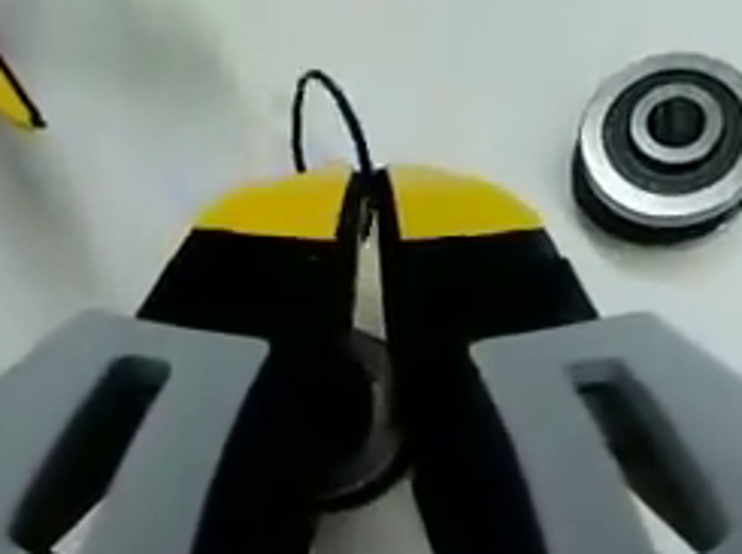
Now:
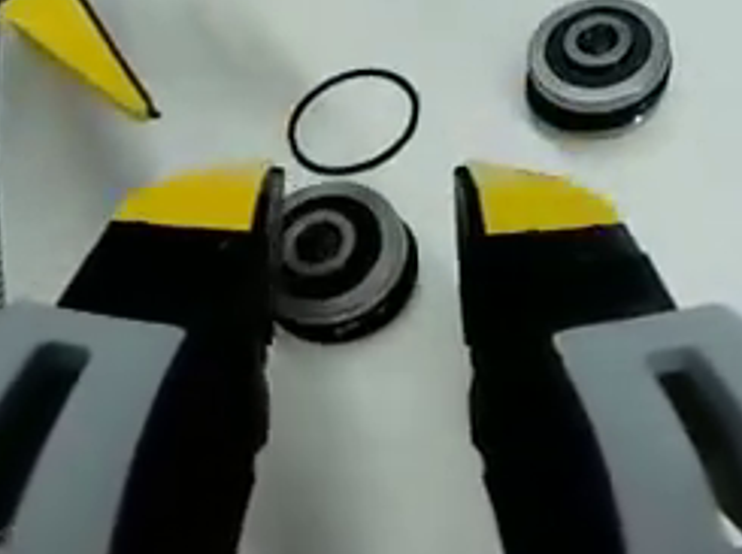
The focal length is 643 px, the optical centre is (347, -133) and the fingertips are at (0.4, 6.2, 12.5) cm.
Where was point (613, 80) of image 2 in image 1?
[699, 169]
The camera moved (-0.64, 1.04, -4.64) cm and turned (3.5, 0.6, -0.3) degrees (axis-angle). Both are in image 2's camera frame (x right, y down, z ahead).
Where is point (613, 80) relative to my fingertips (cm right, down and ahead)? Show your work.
Match in image 1: (699, 169)
Lens distortion: too large to triangulate
Depth by eye ≈ 15.8 cm
Right of the camera ≈ 7.3 cm
Down from the camera ≈ 5.8 cm
Offset = (right, down, depth) - fingertips = (7.3, 5.8, 15.8) - (0.4, 6.2, 12.5) = (6.9, -0.4, 3.3) cm
Is that point where the fingertips would close? no
